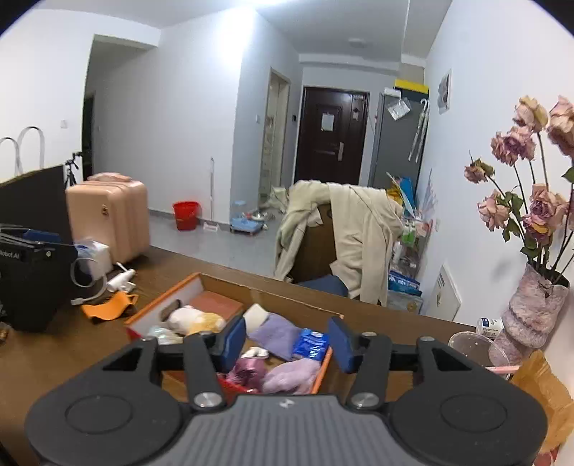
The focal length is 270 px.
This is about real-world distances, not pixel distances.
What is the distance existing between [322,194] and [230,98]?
6.775 feet

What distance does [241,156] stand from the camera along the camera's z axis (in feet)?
9.478

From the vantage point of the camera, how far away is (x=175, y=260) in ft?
2.482

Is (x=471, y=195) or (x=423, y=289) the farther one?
(x=423, y=289)

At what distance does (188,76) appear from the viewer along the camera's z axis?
240.5cm

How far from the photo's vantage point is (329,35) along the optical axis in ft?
8.742

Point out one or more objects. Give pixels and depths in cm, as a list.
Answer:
- blue packet [312, 344]: 45.1 cm
- orange cloth [107, 305]: 50.4 cm
- spray bottle [120, 280]: 57.5 cm
- purple towel [280, 333]: 47.2 cm

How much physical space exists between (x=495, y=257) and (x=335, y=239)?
661mm

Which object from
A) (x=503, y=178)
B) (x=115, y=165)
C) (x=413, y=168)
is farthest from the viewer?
(x=115, y=165)

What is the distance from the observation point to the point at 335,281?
42.04 inches

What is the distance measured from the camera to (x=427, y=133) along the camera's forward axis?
7.564 ft

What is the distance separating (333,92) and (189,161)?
2843mm

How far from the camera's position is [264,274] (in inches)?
89.71

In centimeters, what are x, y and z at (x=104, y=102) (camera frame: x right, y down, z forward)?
(-285.9, -242.3, 285.8)

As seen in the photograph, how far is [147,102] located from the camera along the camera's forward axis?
2672mm

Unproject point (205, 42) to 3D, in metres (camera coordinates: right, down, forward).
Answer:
(-0.950, -2.460, 2.180)

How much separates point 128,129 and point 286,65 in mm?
2496

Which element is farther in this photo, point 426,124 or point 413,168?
point 413,168
